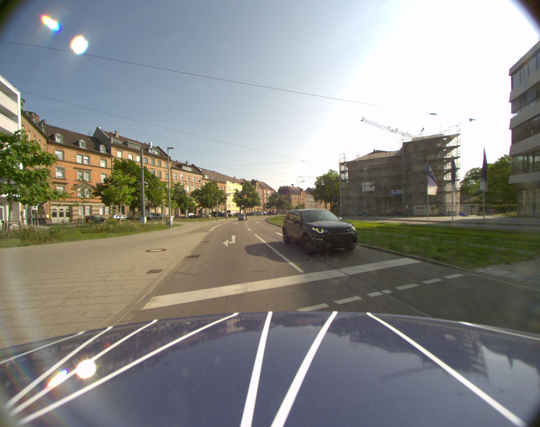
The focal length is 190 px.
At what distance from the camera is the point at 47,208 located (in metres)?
35.5

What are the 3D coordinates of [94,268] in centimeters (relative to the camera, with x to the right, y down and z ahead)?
(-540, 169, 591)

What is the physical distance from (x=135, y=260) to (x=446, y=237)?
47.2 feet

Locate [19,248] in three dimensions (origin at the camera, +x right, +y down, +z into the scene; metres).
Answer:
(-11.22, 1.57, 8.63)

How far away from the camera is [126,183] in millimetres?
16375

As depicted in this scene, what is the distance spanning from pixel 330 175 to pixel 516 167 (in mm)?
47702

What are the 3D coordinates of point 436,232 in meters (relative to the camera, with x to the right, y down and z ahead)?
(10.44, 1.20, 11.90)

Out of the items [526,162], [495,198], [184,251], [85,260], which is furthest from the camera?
[495,198]

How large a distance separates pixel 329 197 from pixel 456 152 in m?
36.1

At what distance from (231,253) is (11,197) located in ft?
36.7

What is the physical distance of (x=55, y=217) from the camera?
38.1 m

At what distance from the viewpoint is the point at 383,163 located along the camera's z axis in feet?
137

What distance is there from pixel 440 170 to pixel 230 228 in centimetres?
3931

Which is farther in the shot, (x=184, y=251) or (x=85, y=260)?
(x=184, y=251)

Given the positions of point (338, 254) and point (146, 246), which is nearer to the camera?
point (338, 254)

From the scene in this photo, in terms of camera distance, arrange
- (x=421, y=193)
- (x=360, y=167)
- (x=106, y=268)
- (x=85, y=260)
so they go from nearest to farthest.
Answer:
1. (x=106, y=268)
2. (x=85, y=260)
3. (x=421, y=193)
4. (x=360, y=167)

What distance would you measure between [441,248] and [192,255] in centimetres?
1006

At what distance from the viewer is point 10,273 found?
17.3 feet

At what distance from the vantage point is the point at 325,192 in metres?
68.6

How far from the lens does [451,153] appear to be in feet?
112

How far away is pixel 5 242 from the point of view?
30.4ft

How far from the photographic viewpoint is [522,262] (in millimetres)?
5379

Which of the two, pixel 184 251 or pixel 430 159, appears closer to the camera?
pixel 184 251
